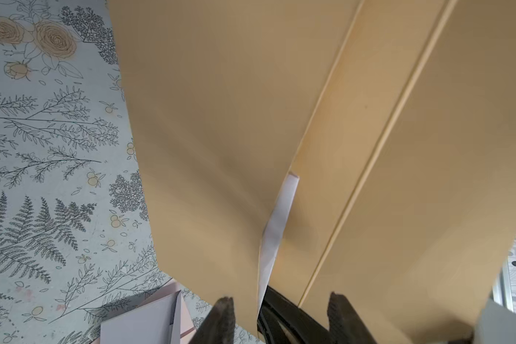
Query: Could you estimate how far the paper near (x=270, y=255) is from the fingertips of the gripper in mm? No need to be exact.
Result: 34 millimetres
